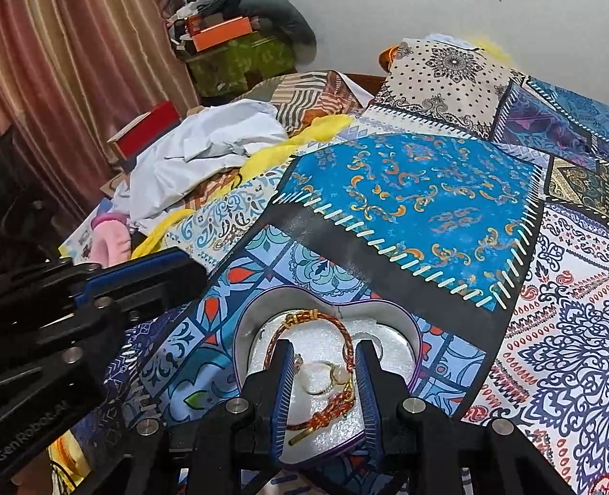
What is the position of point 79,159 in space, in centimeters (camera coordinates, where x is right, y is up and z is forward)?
(-120.5, 50.3, 118.9)

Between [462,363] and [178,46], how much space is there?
1.793 meters

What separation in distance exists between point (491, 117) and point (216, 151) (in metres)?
0.575

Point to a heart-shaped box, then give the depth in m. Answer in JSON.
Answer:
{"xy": [253, 325], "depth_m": 0.168}

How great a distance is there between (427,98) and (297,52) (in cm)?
141.0

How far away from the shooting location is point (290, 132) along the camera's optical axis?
813 millimetres

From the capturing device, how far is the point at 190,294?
12.1 centimetres

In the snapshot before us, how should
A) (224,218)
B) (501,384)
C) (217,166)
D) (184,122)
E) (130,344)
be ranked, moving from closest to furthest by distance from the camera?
(501,384)
(130,344)
(224,218)
(217,166)
(184,122)

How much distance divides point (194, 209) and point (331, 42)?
133.6 cm

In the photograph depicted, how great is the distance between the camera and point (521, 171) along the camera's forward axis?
0.279 meters

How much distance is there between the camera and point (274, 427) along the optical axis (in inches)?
2.78

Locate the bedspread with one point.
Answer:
[592,344]

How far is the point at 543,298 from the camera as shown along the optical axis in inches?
6.27

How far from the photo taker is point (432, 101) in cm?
43.6

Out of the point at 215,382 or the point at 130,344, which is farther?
the point at 130,344

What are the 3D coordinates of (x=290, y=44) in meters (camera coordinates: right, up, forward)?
(-0.098, 1.178, 1.408)

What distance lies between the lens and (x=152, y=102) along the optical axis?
4.605 ft

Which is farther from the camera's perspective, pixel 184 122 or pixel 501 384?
pixel 184 122

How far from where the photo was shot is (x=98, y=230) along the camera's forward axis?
21.62 inches
